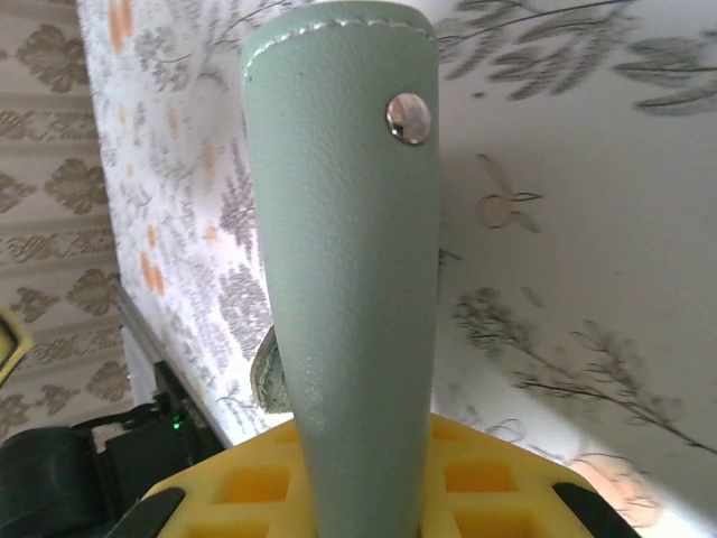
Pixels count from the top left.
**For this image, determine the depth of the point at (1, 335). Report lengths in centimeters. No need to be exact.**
11

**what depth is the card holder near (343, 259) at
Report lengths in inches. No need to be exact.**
2

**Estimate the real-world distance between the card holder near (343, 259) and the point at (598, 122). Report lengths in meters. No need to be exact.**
0.06

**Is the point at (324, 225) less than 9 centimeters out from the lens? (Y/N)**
Y

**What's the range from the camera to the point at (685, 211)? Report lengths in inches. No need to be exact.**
3

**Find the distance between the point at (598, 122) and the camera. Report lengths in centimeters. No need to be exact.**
8

